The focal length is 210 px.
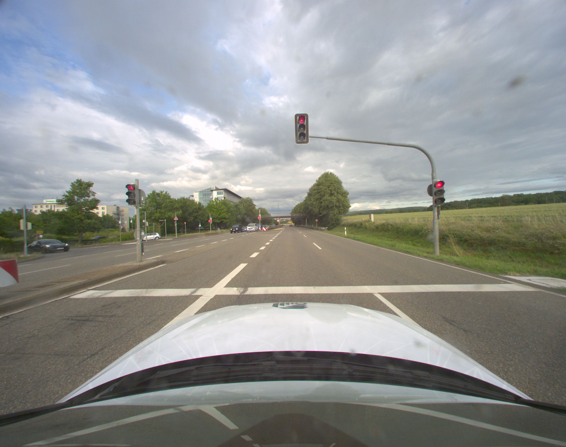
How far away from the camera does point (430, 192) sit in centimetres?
1033

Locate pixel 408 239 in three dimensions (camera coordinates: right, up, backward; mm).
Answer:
(9844, -1390, -17216)

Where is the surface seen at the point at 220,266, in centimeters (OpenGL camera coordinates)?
(-247, -161, -782)

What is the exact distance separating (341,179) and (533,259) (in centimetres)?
4468

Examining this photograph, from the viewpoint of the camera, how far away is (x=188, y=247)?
52.2 feet

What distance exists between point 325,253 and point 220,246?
783 cm

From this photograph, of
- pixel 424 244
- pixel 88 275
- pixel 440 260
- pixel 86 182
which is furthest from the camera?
pixel 86 182

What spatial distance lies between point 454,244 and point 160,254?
1737cm

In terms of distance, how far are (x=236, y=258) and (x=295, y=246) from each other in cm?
533

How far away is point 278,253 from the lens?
10.7 meters

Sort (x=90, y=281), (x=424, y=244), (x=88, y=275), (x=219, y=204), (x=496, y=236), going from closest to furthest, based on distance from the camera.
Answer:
(x=90, y=281), (x=88, y=275), (x=496, y=236), (x=424, y=244), (x=219, y=204)

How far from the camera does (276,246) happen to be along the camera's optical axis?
1429 centimetres

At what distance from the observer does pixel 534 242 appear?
8826 millimetres

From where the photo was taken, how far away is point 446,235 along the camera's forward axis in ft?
44.4

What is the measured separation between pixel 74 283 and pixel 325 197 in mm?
43106

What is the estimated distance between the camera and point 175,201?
192ft

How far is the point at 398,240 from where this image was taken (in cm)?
1808

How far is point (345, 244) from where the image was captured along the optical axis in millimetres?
14607

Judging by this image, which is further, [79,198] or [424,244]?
[79,198]

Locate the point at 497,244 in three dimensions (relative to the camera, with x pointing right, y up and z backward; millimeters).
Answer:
(10180, -1054, -10242)

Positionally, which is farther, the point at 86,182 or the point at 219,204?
the point at 219,204

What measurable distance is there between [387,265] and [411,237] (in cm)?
1201

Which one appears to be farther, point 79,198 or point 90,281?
point 79,198
